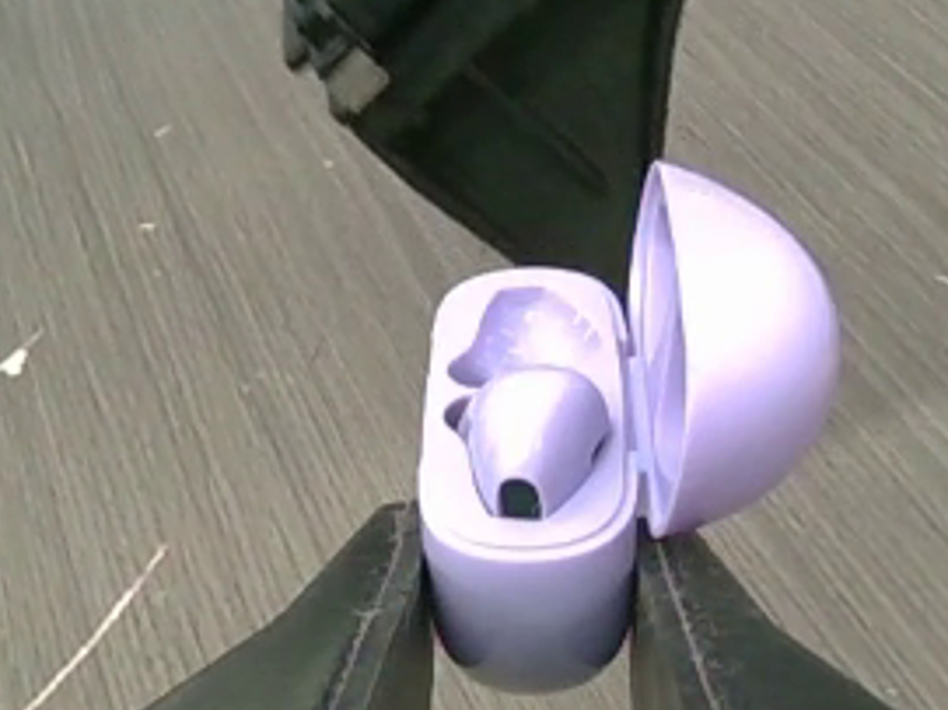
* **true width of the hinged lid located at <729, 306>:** 2.0 centimeters.
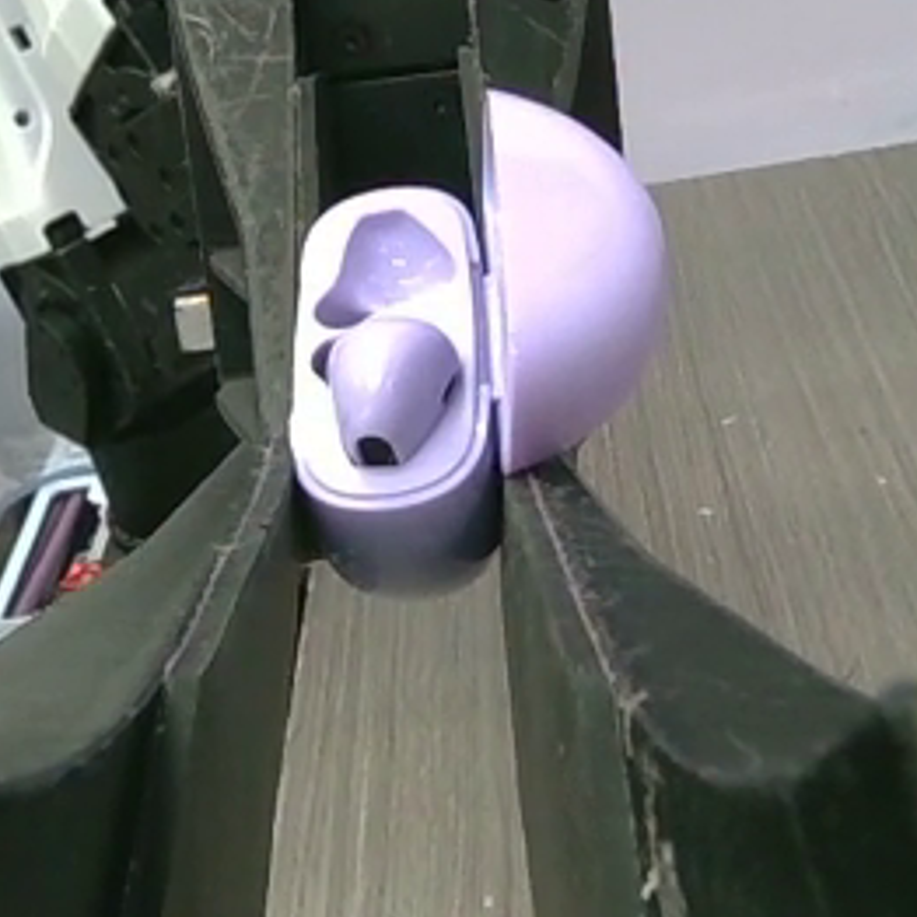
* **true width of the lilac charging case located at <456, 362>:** 4.6 centimeters.
